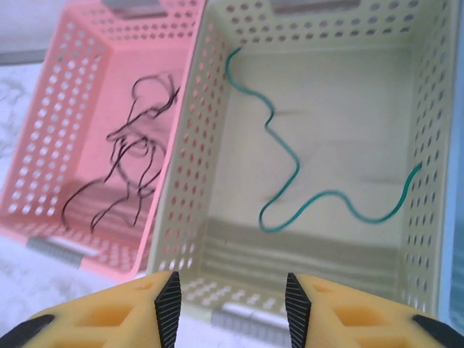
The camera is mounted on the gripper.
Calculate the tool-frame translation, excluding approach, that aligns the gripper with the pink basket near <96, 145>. To line the gripper up with the pink basket near <96, 145> in its own frame, it should move 192 mm to the left and 62 mm down.
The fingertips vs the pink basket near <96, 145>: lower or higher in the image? The fingertips are lower in the image.
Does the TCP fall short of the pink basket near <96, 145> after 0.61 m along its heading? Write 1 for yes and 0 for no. 0
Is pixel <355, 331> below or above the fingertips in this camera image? In the camera image, pixel <355, 331> is below the fingertips.
